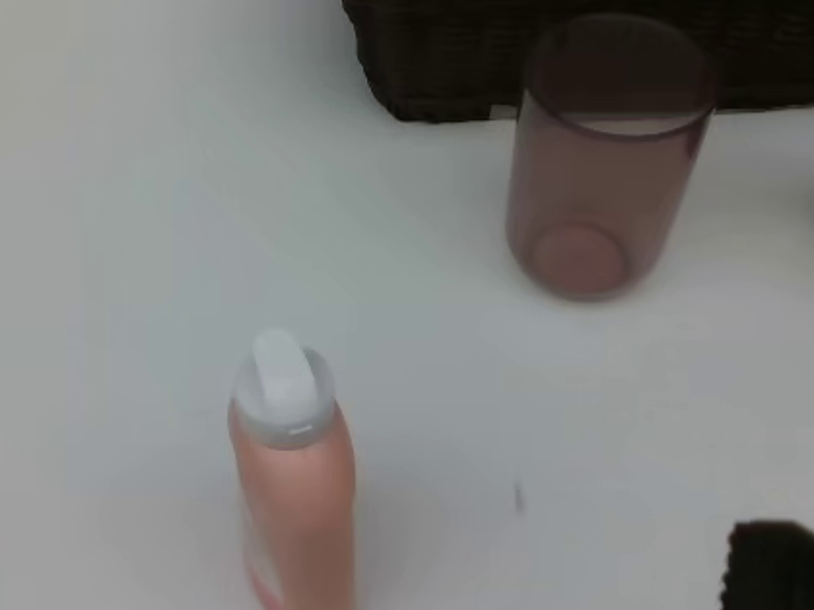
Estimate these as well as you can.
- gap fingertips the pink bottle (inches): 7.4
